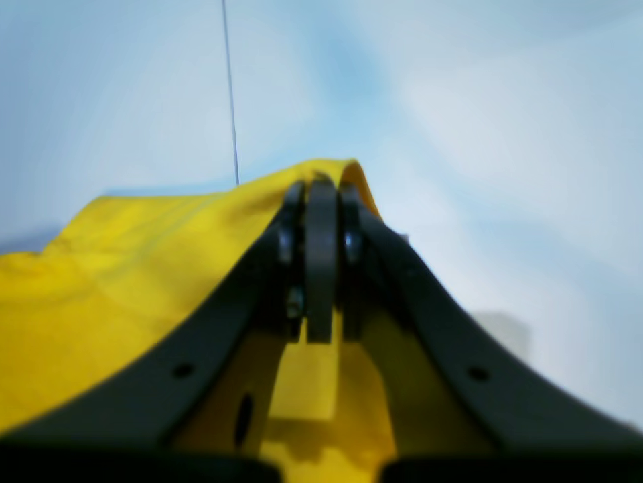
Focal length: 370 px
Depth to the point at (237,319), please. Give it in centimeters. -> 6.9 centimeters
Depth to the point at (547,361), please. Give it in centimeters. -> 17.0 centimeters
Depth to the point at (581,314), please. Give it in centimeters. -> 16.8 centimeters
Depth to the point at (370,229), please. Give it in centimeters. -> 9.3 centimeters
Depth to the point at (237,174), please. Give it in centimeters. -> 22.3 centimeters
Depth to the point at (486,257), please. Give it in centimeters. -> 18.2 centimeters
